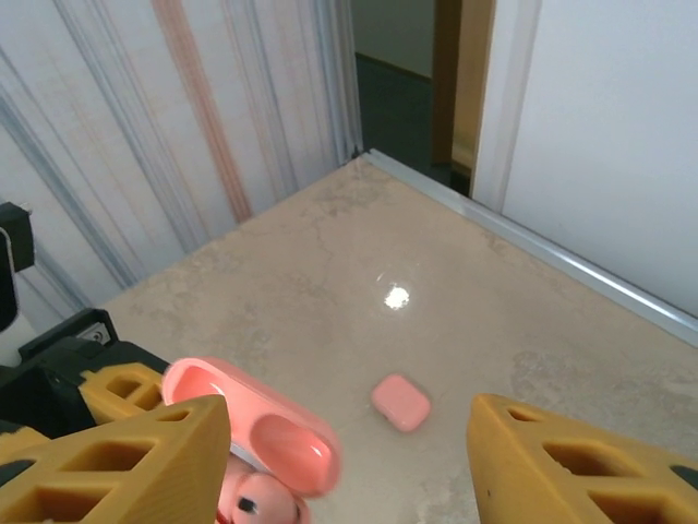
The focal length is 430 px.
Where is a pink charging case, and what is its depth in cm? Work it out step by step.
Pixel: (295, 444)
Edge pixels: (184, 359), (331, 488)
Size in pixels = sqrt((331 - 184)**2 + (488 - 359)**2) = 196 px
Real size ~ 5.7 cm
Distance from the camera = focal length * real size / size in pixels = 430 * 5.7 / 196 = 12.5 cm
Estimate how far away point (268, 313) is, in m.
0.578
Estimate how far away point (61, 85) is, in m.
0.517
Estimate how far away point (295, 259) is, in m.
0.645
